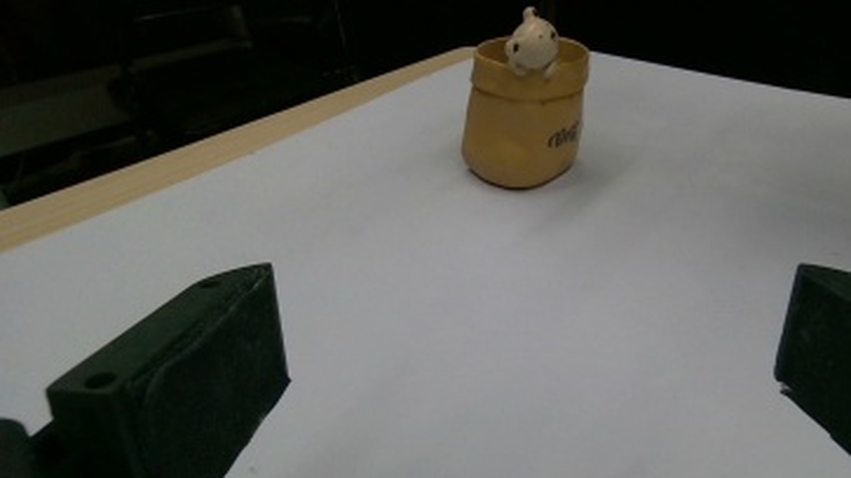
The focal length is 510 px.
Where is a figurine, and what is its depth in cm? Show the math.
Pixel: (530, 41)
Opposite edges: (514, 34), (554, 58)
Apparent size = √((554 − 514)² + (58 − 34)²) = 47 px
True size ≈ 2.6 cm
Depth = focal length × true size / apparent size = 510 × 2.6 / 47 = 28.2 cm
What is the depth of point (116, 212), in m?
0.315
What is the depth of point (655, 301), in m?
0.256
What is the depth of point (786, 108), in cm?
46.1
